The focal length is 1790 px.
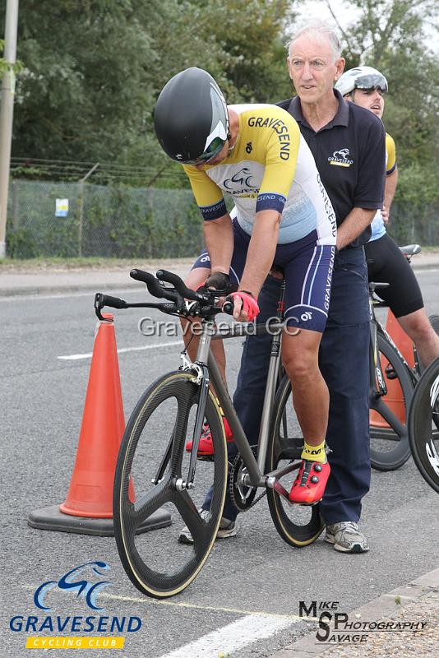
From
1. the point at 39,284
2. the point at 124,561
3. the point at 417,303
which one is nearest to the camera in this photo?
the point at 124,561

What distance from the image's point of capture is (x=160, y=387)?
609 cm

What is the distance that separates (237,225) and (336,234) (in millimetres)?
427

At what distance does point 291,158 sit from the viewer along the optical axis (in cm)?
655

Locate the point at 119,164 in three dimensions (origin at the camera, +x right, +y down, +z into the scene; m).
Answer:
(-2.50, -4.10, 44.82)

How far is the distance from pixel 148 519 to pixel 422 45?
2929 inches

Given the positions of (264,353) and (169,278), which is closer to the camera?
(169,278)

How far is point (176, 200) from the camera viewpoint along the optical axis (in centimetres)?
4287

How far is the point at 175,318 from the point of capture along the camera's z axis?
22729mm

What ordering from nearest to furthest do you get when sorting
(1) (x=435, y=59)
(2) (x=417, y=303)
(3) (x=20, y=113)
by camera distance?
(2) (x=417, y=303), (3) (x=20, y=113), (1) (x=435, y=59)

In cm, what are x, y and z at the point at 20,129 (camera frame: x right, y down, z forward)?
(-485, -485, 4356)

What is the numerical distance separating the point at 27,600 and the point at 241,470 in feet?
3.94

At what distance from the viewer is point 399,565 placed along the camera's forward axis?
7.10 m

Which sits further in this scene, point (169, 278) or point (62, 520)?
point (62, 520)

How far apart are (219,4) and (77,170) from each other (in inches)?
656

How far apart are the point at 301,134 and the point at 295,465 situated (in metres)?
1.36

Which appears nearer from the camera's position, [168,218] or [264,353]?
[264,353]

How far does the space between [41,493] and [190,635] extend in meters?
3.12

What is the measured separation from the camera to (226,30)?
63012 millimetres

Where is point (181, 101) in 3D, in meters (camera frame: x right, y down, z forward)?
(-0.13, -0.78, 6.14)

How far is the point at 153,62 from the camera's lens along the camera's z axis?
156ft

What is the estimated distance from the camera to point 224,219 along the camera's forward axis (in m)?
7.12

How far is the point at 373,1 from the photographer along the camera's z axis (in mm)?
77014
